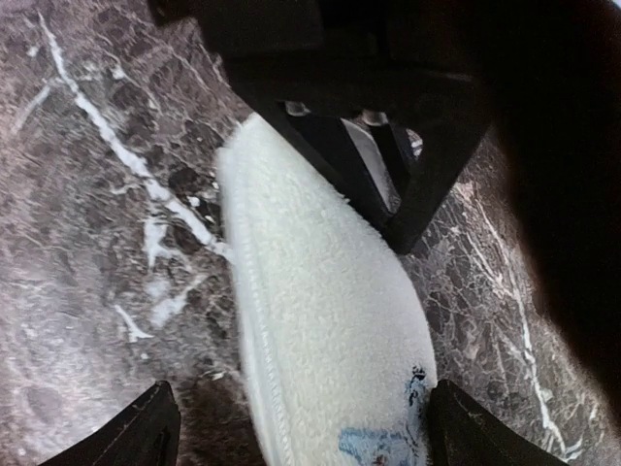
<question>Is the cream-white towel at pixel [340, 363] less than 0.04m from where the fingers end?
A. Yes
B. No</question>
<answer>A</answer>
